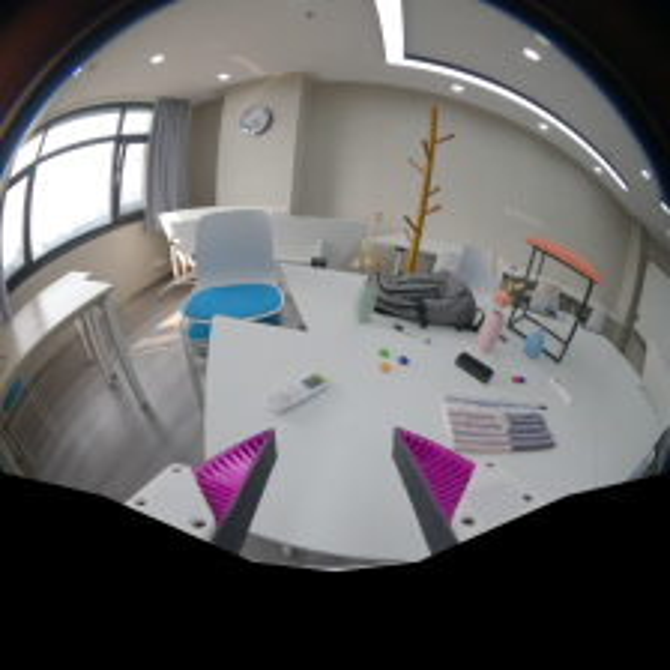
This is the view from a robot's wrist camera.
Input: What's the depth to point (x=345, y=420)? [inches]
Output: Looks like 22.0 inches.
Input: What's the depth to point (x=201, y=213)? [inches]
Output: Looks like 82.0 inches.
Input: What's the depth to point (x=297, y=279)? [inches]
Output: Looks like 48.9 inches.
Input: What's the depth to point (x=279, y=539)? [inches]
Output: Looks like 12.4 inches.
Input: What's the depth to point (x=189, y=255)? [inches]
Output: Looks like 79.2 inches.
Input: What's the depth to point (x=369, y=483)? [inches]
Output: Looks like 16.9 inches.
